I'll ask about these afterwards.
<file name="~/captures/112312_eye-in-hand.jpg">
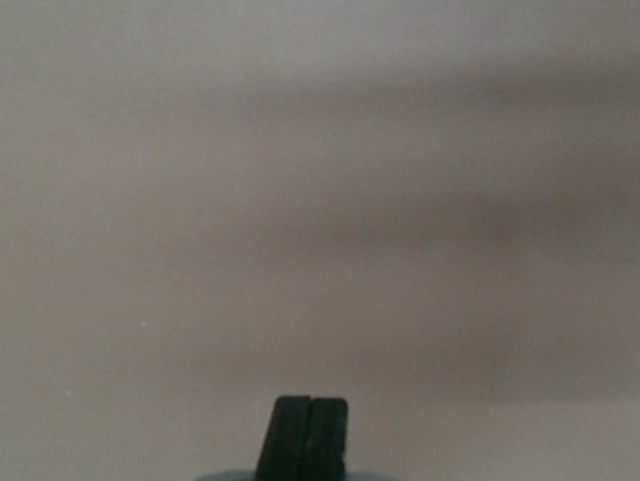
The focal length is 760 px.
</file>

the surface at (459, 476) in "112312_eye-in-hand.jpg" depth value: 24.4 inches
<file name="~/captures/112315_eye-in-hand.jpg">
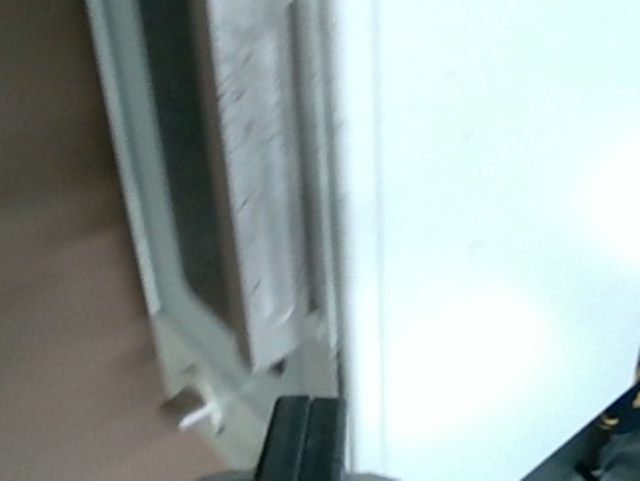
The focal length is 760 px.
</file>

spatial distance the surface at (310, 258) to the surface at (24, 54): 7.7 inches
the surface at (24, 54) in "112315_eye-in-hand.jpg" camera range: 13.9 inches
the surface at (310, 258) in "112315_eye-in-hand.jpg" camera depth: 9.6 inches
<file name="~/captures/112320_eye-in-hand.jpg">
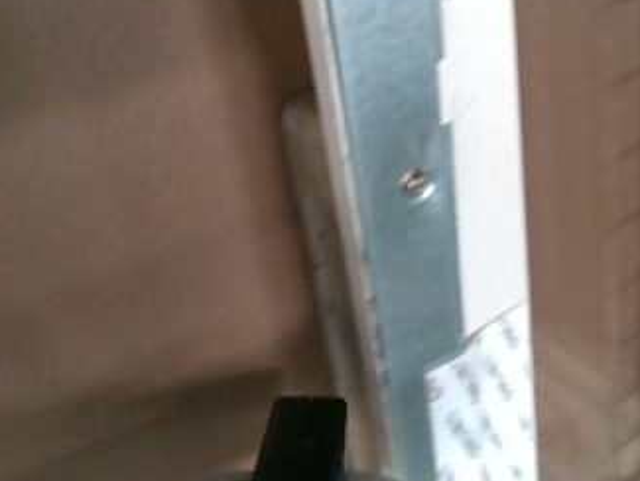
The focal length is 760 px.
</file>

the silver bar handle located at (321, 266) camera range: 6.5 inches
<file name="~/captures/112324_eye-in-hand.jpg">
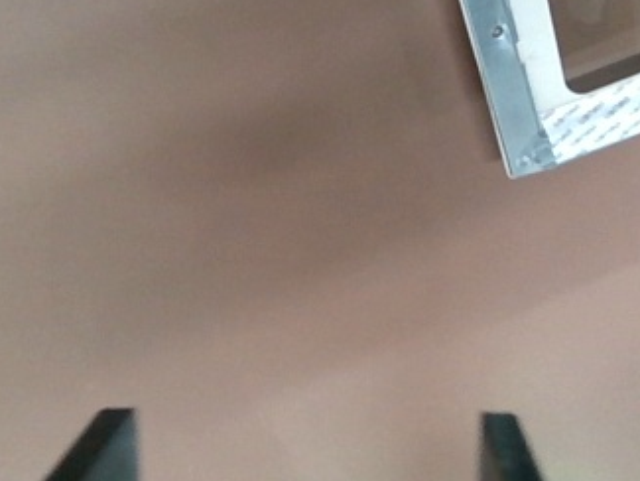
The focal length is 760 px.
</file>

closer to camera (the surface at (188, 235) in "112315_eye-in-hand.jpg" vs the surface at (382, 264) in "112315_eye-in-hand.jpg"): the surface at (382, 264) in "112315_eye-in-hand.jpg"
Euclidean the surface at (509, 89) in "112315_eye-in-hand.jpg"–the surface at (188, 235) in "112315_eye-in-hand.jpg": 6.5 inches
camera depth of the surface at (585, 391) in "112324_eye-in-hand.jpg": 22.0 inches
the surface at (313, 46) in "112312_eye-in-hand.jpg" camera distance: 20.0 inches
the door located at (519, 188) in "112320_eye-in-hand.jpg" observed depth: 5.8 inches
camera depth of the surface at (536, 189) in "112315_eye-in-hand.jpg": 11.1 inches
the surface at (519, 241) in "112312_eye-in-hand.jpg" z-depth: 21.4 inches
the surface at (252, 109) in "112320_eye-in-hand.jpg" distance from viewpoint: 6.1 inches
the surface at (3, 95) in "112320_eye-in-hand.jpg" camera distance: 5.0 inches
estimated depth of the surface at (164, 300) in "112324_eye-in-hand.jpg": 17.8 inches
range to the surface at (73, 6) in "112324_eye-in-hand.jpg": 13.9 inches
